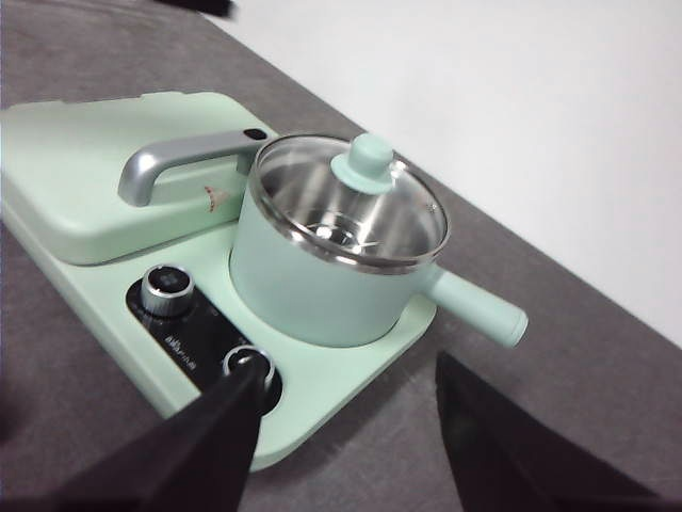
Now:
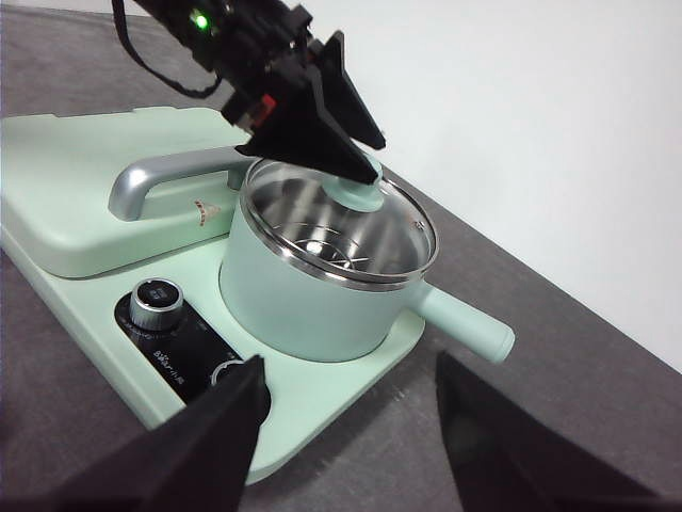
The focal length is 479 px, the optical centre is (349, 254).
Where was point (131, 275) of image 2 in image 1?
[142, 261]
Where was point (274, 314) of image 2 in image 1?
[284, 299]
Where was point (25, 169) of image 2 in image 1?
[33, 155]
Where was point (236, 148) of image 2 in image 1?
[244, 132]
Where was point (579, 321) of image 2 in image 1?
[592, 305]
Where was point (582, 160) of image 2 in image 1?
[596, 141]
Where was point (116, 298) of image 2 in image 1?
[127, 284]
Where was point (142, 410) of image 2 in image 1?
[155, 396]
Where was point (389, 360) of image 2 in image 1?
[400, 344]
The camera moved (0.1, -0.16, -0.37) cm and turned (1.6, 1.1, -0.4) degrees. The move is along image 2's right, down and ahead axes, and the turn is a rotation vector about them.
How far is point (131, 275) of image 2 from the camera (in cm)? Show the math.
In image 1: (142, 261)
Lens distortion: small
With the camera's turn undone = (142, 261) rotated by (-1.6, -1.1, 0.4) degrees = (131, 273)
Shift in y = 273 - 275 = -2 px, too small to triangulate
Estimated depth ~ 35.9 cm
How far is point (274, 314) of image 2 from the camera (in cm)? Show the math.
In image 1: (284, 299)
Lens distortion: small
With the camera's turn undone = (284, 299) rotated by (-1.6, -1.1, 0.4) degrees = (274, 312)
Shift in y = 312 - 314 = -2 px, too small to triangulate
Estimated depth ~ 33.9 cm
